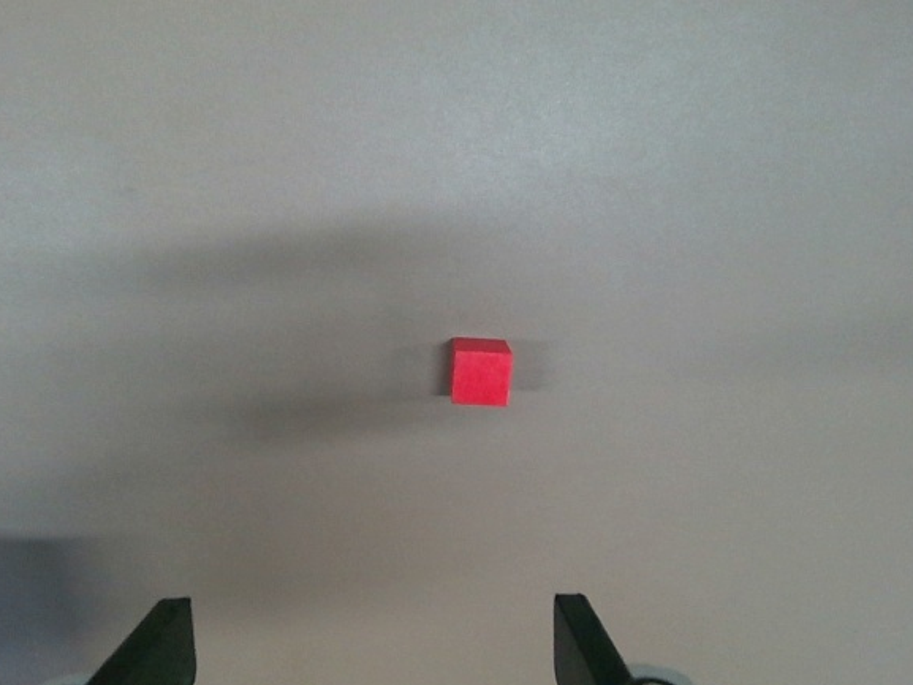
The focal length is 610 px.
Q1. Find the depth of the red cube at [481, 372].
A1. 0.380 metres

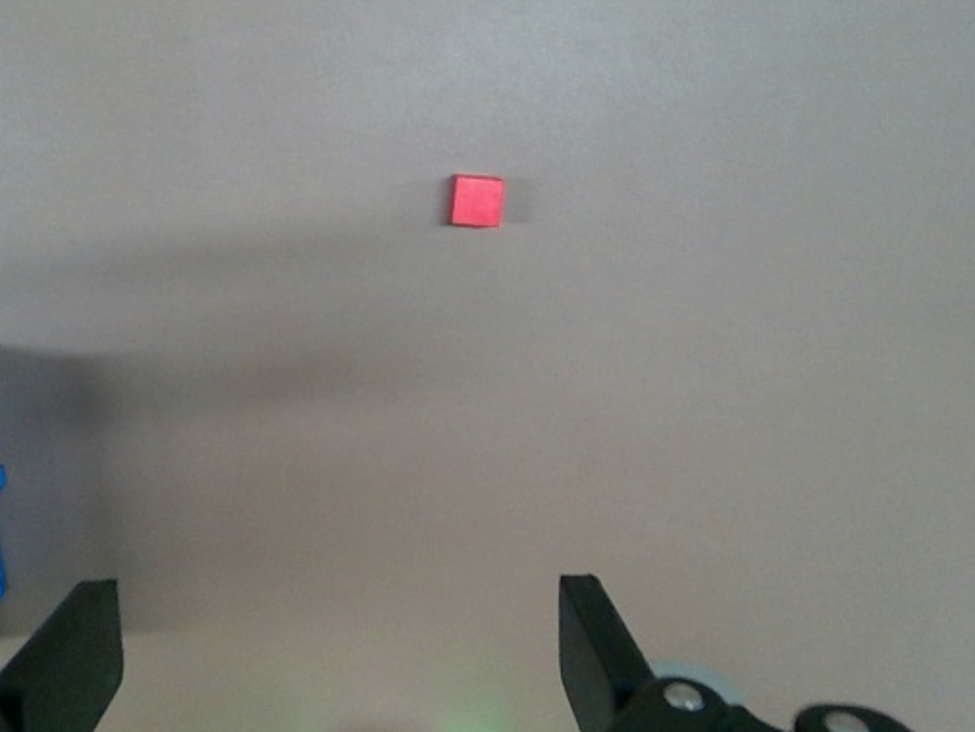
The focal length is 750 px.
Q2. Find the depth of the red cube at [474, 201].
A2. 0.549 metres

